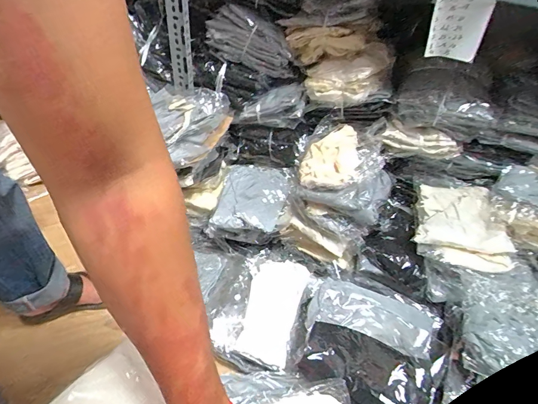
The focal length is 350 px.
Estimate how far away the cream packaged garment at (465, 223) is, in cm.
87.3
